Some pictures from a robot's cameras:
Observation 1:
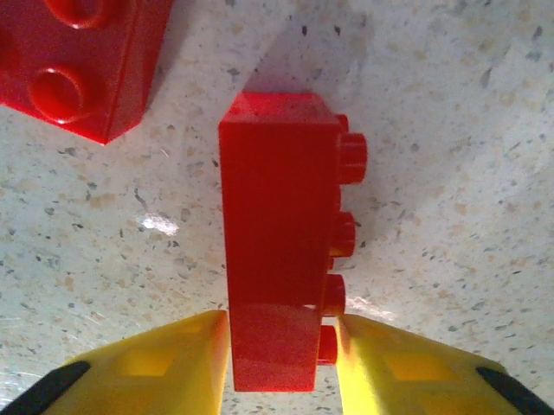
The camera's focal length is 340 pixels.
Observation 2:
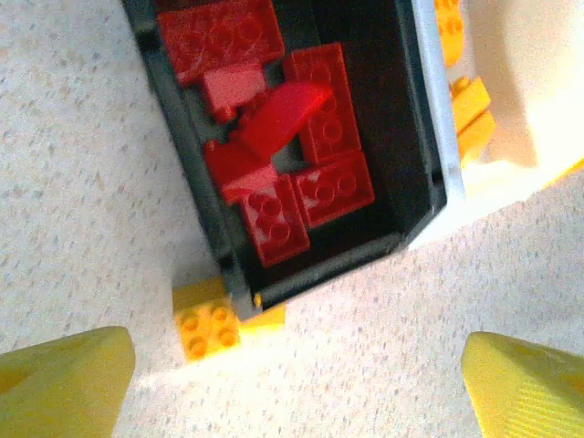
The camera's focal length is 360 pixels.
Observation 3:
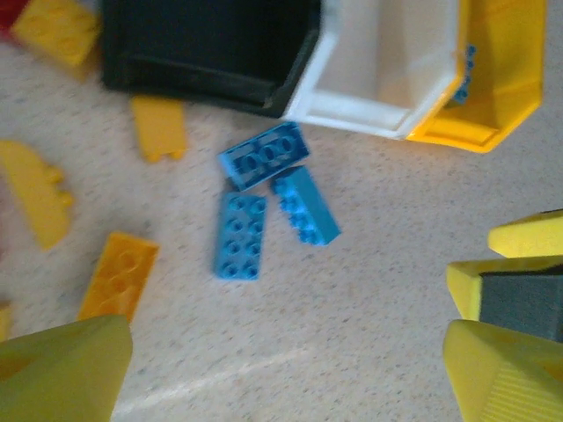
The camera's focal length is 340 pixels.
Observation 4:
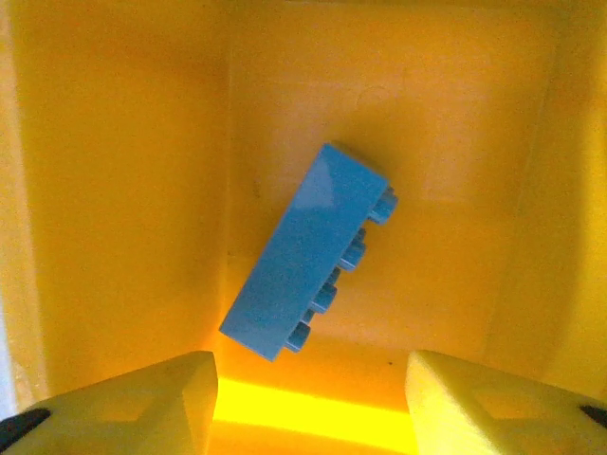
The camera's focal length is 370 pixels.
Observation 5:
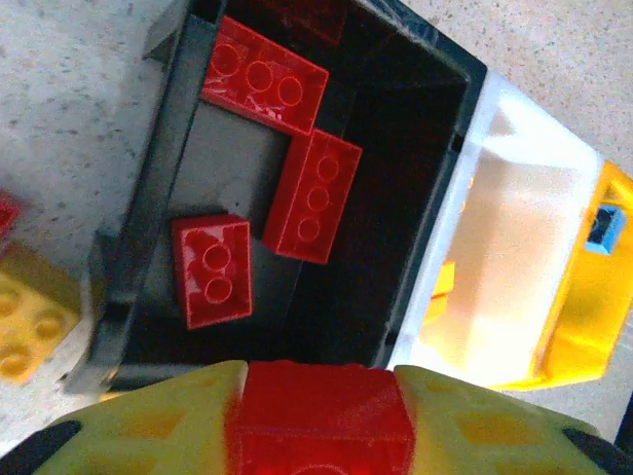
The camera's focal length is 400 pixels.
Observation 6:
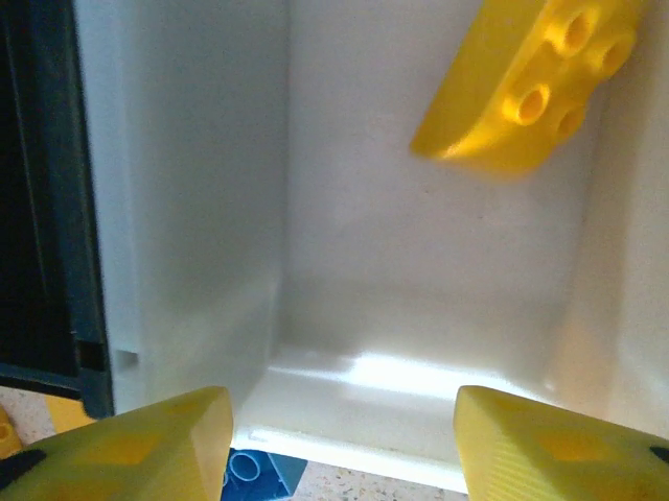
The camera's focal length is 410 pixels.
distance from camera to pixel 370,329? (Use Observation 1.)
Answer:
0.078 m.
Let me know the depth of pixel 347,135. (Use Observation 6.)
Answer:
0.137 m.
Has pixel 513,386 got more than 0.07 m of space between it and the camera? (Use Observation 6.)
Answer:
Yes.
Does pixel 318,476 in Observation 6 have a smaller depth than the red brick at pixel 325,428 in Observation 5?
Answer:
No.
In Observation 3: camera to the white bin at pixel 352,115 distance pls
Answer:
0.270 m.
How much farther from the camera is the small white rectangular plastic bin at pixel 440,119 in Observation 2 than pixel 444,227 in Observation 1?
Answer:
0.080 m.
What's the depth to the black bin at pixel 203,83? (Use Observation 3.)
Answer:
0.218 m.
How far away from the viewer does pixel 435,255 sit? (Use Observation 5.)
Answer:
0.179 m.
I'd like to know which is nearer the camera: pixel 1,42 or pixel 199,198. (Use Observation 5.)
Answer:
Pixel 1,42.
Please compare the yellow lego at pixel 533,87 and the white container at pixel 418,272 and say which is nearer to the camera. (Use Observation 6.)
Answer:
The yellow lego.
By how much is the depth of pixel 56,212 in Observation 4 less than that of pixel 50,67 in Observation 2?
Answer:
0.119 m.
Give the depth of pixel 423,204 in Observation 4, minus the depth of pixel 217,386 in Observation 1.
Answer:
0.034 m.
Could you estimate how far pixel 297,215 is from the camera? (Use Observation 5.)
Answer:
0.202 m.
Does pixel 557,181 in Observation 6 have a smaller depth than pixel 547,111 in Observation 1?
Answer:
No.
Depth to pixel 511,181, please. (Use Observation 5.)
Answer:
0.273 m.
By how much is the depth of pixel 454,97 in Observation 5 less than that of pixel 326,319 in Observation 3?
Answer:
0.139 m.
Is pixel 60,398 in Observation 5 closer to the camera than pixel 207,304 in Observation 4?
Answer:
No.
